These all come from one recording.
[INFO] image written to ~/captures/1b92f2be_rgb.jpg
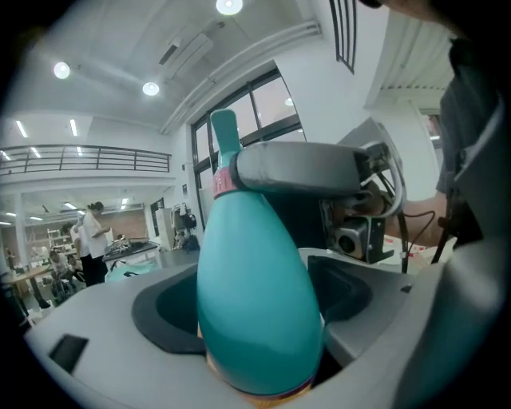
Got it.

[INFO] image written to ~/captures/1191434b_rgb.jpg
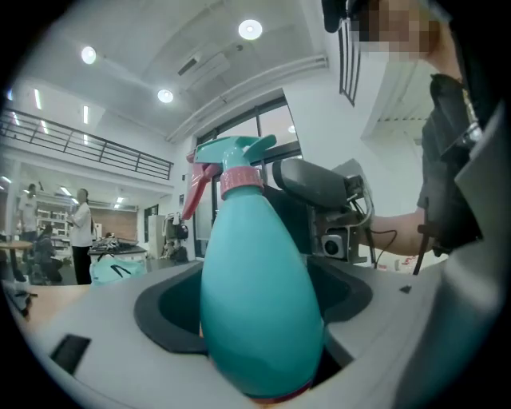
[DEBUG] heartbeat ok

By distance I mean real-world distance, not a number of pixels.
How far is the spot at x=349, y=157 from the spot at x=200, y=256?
Straight line: 319.9 cm.
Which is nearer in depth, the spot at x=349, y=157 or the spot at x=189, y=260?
I'd say the spot at x=349, y=157.
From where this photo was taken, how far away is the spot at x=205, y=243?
258.8 cm, roughly.
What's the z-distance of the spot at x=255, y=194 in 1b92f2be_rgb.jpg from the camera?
Close to 7.8 cm.
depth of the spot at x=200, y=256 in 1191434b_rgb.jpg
That's 256.9 cm.
